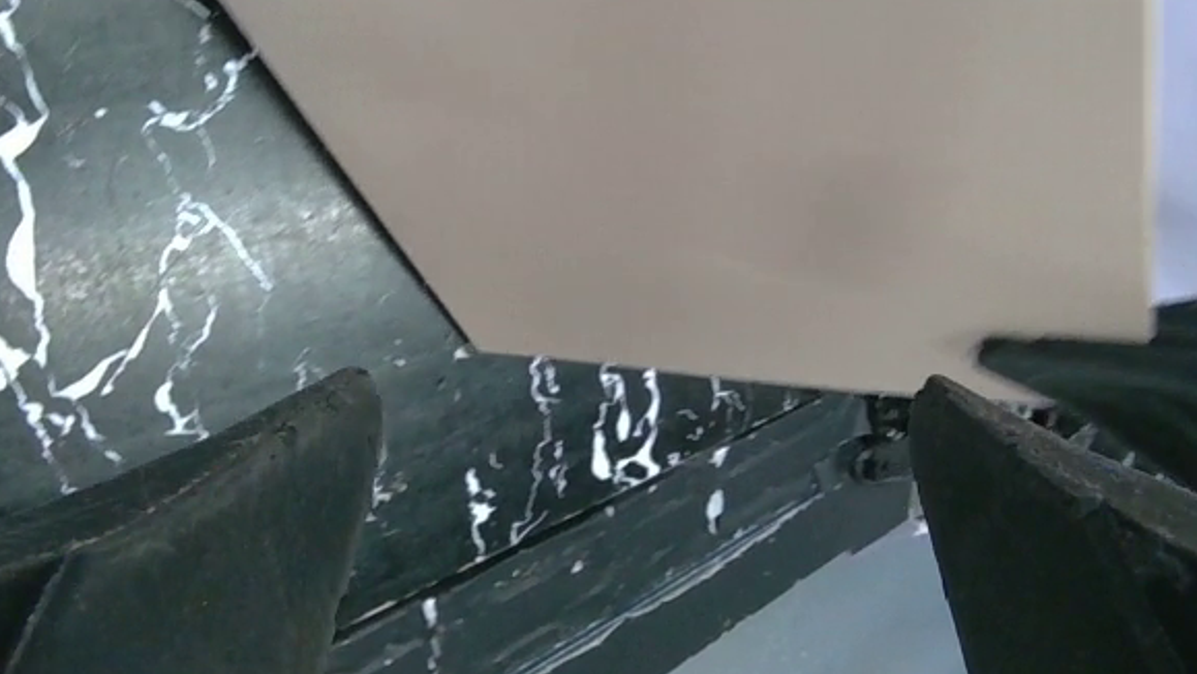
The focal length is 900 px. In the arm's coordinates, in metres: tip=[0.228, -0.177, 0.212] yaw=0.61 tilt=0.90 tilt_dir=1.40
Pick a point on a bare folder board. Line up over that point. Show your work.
Bare folder board: pixel (699, 27)
Where the gripper would land: (250, 200)
Offset right in the picture: about 0.047 m
Offset up in the picture: about 0.056 m
Picture right, in the arm's axes = (cos(yaw), sin(yaw)) = (cos(0.61), sin(0.61)) = (0.820, 0.573)
Picture up, in the arm's axes = (-sin(yaw), cos(yaw)) = (-0.573, 0.820)
Move = offset right * picture right + offset up * picture up = 0.047 * (0.820, 0.573) + 0.056 * (-0.573, 0.820) = (0.006, 0.073) m
New position = tip + move = (0.228, -0.177) + (0.006, 0.073) = (0.234, -0.104) m
Distance to move = sqrt(0.006^2 + 0.073^2) = 0.073 m
Lined up to begin with (within 0.02 m)? 0.073 >= 0.02, so no
